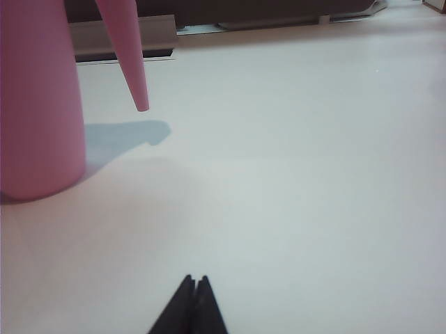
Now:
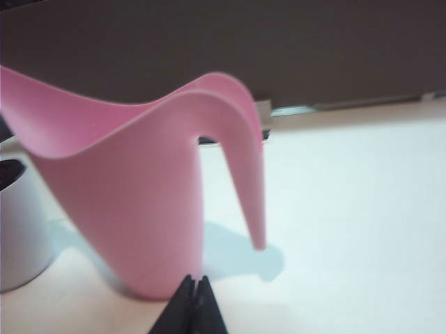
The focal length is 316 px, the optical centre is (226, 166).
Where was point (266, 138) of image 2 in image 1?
[170, 54]
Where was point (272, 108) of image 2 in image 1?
[176, 24]
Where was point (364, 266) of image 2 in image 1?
[244, 155]
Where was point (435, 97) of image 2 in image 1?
[330, 20]
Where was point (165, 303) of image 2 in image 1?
[44, 201]
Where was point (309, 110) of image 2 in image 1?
[215, 30]
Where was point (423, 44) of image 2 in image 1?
out of view
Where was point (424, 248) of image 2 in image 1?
[296, 138]
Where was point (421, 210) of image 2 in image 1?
[301, 110]
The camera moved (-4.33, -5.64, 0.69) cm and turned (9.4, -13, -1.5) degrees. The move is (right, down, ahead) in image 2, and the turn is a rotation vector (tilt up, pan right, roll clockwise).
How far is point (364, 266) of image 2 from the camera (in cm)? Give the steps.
Same point in image 1: (244, 155)
Lens distortion: small
Without the rotation = (244, 155) rotated by (-9.4, 13, 1.5) degrees = (318, 209)
Disparity in y = 209 − 266 = -57 px
Pixels from centre = 209 − 166 = 43 px
Depth = (focal length × move down − pixels from centre × move ahead) / disparity = (316 × (-5.64) − 43 × 0.69) / (-57) = (-1782.24 − 29.67) / (-57) = -1811.91 / (-57) = 31.8 cm
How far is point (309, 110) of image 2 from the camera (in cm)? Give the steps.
Same point in image 1: (215, 30)
Lens distortion: small
Without the rotation = (215, 30) rotated by (-9.4, 13, 1.5) degrees = (289, 87)
Disparity in y = 87 − 110 = -23 px
Pixels from centre = 87 − 166 = -79 px
Depth = (focal length × move down − pixels from centre × move ahead) / disparity = (316 × (-5.64) − (-79) × 0.69) / (-23) = (-1782.24 − (-54.51)) / (-23) = -1727.73 / (-23) = 75.1 cm
